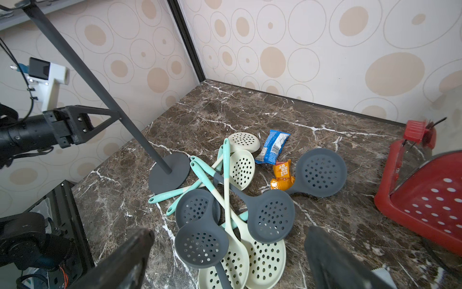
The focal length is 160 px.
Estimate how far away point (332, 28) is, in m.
0.42
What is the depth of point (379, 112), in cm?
46.3
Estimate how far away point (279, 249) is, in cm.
28.3
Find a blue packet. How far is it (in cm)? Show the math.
Pixel: (272, 149)
Edge pixels: (264, 144), (280, 152)
Size in the image = sqrt((280 - 264)**2 + (152 - 144)**2) = 18 px
Physical size ~ 4.7 cm
Distance from the camera = focal length * physical size / size in the image = 160 * 4.7 / 18 = 41.8 cm
